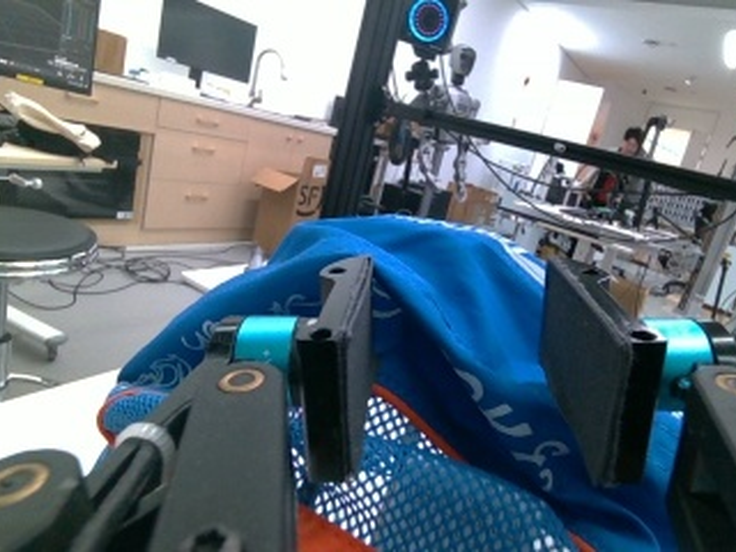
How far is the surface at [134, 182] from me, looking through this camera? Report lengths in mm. 2697mm, roughly.
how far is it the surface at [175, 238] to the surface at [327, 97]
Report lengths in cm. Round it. They're about 162cm apart.
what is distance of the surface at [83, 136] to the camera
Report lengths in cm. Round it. Maybe 147cm.
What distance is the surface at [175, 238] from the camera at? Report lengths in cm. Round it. Roughly 295cm.
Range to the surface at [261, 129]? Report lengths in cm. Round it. Looks like 314cm.
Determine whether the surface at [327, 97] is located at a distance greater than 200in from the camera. No
